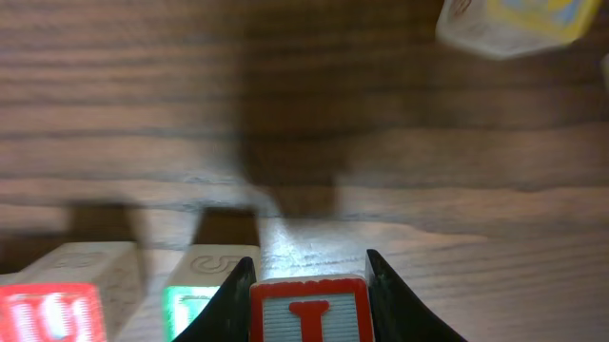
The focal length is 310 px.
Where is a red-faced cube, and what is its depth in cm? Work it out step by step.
Position in the image: (311, 309)
Edges: (251, 308), (369, 308)
Apparent size = 369 − 251 = 118 px
Physical size ≈ 2.8 cm
Depth = focal length × physical size / apparent size = 310 × 2.8 / 118 = 7.4 cm
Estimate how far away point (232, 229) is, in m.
0.13
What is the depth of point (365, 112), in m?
0.12
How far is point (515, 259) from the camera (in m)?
0.14
